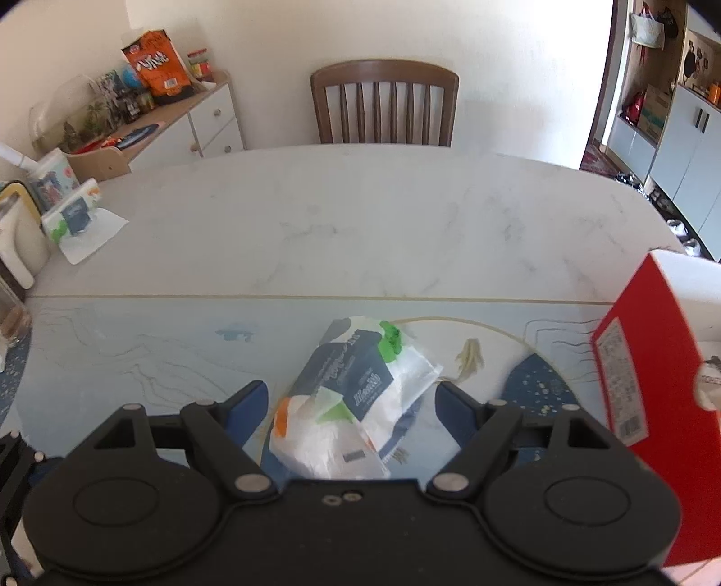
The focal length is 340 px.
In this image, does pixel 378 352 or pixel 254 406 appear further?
pixel 378 352

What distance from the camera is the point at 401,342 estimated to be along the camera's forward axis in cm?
20.4

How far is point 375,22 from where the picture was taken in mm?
733

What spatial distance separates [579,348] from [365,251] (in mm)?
222

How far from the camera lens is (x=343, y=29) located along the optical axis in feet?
2.485

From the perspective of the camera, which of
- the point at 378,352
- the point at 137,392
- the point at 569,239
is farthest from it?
the point at 569,239

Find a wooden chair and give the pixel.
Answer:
(394, 112)

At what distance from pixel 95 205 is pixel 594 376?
2.226 feet

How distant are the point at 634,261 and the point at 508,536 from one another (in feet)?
1.404

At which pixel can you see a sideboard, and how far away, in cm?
(180,121), 68.0 cm

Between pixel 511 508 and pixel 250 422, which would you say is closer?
pixel 511 508

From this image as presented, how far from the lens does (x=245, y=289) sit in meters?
0.307

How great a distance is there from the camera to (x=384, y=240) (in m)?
0.337

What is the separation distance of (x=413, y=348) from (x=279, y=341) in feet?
0.383

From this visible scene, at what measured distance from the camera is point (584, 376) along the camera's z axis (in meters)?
0.228

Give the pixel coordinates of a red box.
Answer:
(645, 365)

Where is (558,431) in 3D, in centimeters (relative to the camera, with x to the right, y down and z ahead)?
(5.3, 3.2, 7.1)

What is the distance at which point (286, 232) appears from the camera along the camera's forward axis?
0.354m

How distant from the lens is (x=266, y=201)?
39.6cm

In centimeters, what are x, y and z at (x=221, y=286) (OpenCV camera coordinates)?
(-13.0, -2.3, 31.3)

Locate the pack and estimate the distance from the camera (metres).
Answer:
[352, 401], 0.183 metres
